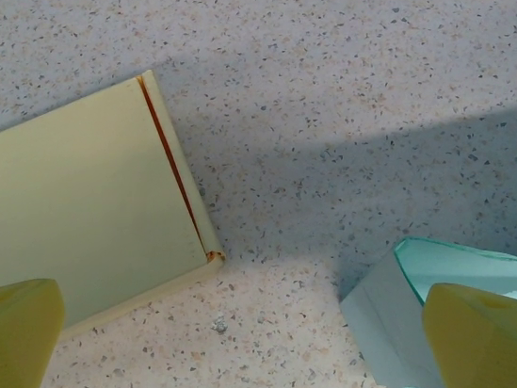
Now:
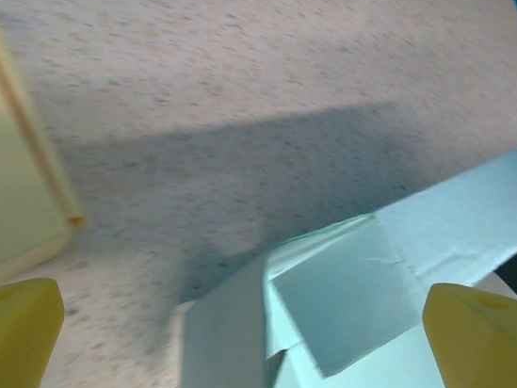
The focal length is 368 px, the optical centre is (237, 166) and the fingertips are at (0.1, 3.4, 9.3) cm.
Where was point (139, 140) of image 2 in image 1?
[287, 165]
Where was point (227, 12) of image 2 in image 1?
[391, 6]
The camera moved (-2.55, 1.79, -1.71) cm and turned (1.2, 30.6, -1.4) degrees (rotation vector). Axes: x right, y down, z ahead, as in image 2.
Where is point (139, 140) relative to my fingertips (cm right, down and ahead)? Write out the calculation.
In image 1: (287, 165)
Lens distortion: small
Without the rotation = (287, 165) rotated by (-1.2, -30.6, 1.4) degrees = (82, 172)
Parallax in x = 82 - 139 = -57 px
Pixels from centre = 82 - 237 = -155 px
Depth = (focal length * move right - pixels from centre * move ahead) / parallax = (368 * (-2.55) - (-155) * (-1.71)) / (-57) = (-938.4 - 265.05) / (-57) = -1203.45 / (-57) = 21.1 cm
Right of the camera = (x - centre x) * depth / focal length = (139 - 237) * 21.1 / 368 = -5.6 cm
Down from the camera = (y - centre y) * depth / focal length = (140 - 166) * 21.1 / 368 = -1.5 cm
From the fingertips = (right, down, depth) - fingertips = (-5.6, -1.5, 21.1) - (0.1, 3.4, 9.3) = (-5.7, -4.9, 11.8) cm
Is that point where the fingertips would close? no
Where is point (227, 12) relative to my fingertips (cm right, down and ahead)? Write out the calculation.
In image 1: (391, 6)
Lens distortion: small
Without the rotation = (391, 6) rotated by (-1.2, -30.6, 1.4) degrees = (189, 27)
Parallax in x = 189 - 227 = -38 px
Pixels from centre = 189 - 237 = -48 px
Depth = (focal length * move right - pixels from centre * move ahead) / parallax = (368 * (-2.55) - (-48) * (-1.71)) / (-38) = (-938.4 - 82.08) / (-38) = -1020.48 / (-38) = 26.9 cm
Right of the camera = (x - centre x) * depth / focal length = (227 - 237) * 26.9 / 368 = -0.7 cm
Down from the camera = (y - centre y) * depth / focal length = (12 - 166) * 26.9 / 368 = -11.3 cm
From the fingertips = (right, down, depth) - fingertips = (-0.7, -11.3, 26.9) - (0.1, 3.4, 9.3) = (-0.8, -14.7, 17.6) cm
Is that point where the fingertips would close? no
